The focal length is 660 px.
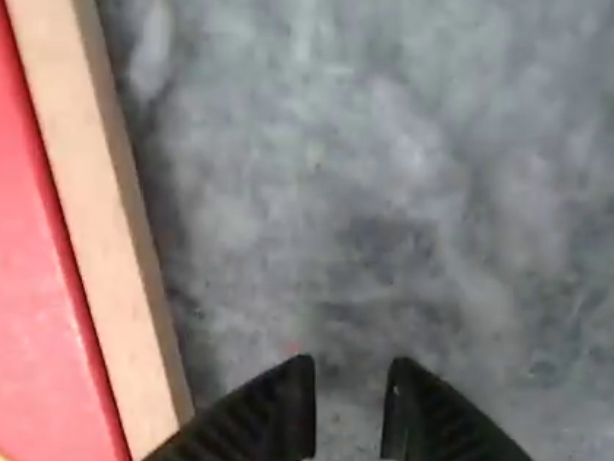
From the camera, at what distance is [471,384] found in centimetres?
11.6

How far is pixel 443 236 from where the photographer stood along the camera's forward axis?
11.2 cm

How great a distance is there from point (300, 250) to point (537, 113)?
46mm

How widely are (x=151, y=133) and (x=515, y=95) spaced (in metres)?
0.061

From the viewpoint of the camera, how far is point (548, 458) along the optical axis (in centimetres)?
11.7

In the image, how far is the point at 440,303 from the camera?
114 millimetres

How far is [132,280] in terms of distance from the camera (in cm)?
11.4

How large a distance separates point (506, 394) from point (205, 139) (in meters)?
0.070

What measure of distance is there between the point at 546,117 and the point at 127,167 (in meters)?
0.070

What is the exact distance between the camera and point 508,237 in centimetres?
11.1

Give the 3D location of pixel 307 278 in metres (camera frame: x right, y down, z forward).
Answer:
(0.000, 0.009, 0.117)

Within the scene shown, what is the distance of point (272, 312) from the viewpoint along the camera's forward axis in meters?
0.119

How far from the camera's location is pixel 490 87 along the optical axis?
0.350 ft

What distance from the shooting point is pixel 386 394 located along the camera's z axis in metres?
0.118

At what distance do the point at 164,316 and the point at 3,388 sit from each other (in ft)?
0.101

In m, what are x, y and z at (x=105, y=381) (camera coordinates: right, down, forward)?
(-0.036, 0.027, 0.120)

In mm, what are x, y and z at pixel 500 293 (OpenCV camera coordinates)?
(34, 11, 113)

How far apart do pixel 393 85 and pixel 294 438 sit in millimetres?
62
